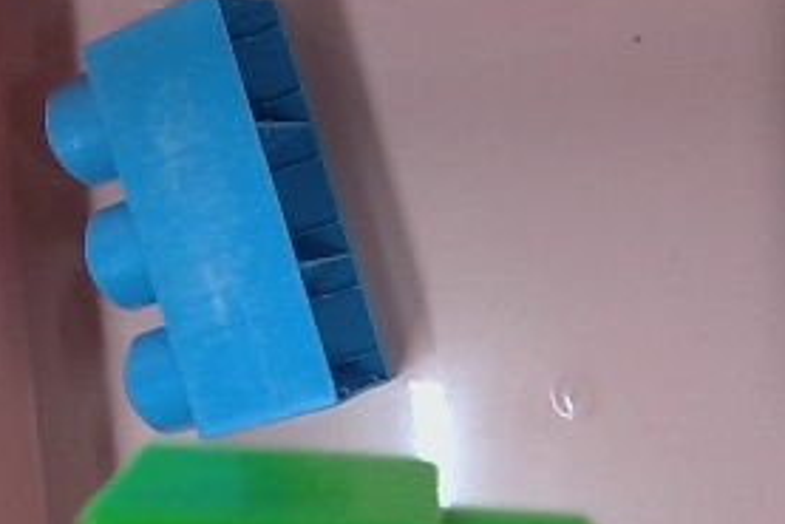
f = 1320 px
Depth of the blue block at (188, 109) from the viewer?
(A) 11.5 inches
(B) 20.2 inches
(A)
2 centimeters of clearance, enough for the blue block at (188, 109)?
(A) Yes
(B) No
(B)
